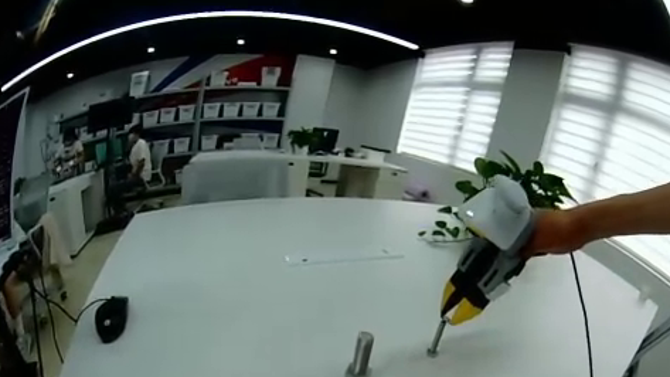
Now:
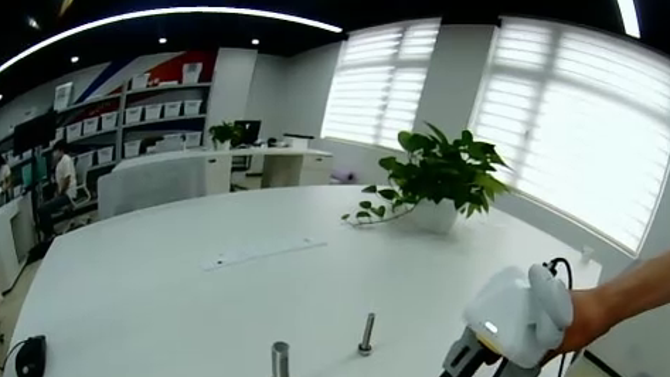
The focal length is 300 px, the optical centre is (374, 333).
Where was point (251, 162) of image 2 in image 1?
[327, 169]
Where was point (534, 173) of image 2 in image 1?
hidden
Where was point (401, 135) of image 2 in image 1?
[477, 161]
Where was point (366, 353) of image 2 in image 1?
[433, 355]
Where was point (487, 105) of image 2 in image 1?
[559, 134]
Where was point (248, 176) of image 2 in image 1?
[323, 182]
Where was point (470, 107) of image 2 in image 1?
[543, 134]
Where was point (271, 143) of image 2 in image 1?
[348, 153]
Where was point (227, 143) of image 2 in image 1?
[305, 149]
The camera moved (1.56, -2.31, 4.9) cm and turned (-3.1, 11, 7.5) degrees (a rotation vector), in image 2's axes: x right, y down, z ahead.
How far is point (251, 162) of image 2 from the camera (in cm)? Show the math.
Same point in image 1: (327, 169)
Lens distortion: too large to triangulate
Estimated depth ≈ 374.4 cm
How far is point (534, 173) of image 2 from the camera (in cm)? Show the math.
Same point in image 1: hidden, so can't triangulate
Estimated depth ≈ 210.8 cm
